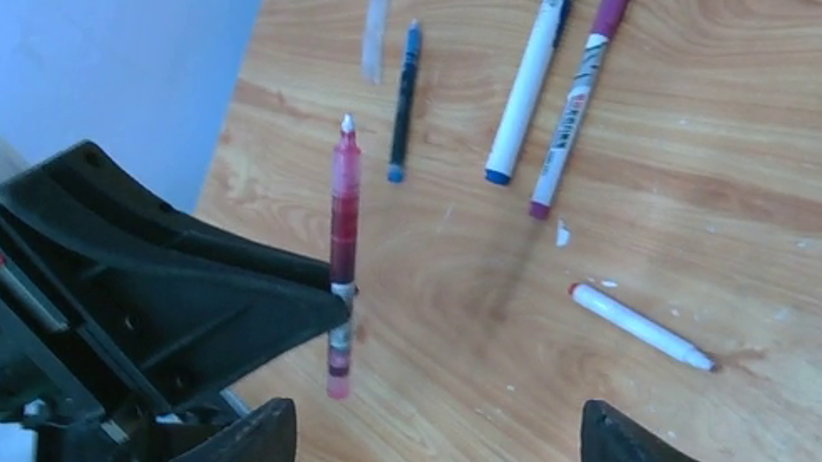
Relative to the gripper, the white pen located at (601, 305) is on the right.
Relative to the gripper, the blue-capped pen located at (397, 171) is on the left.
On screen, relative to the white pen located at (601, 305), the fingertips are lower.
